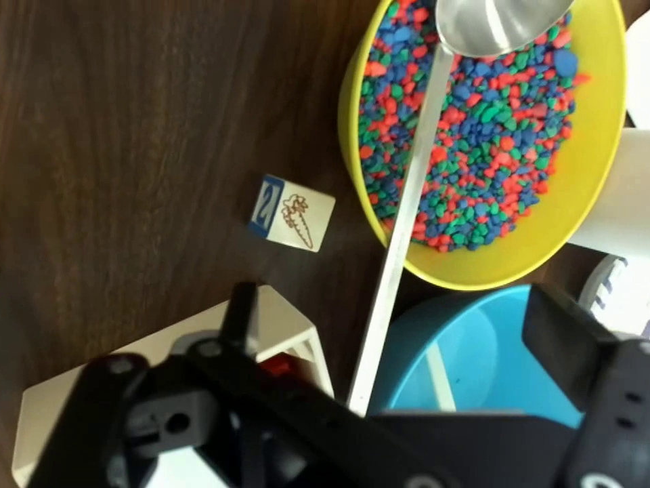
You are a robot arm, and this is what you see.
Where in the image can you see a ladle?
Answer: [402, 230]
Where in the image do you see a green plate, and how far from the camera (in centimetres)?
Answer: Green plate not found
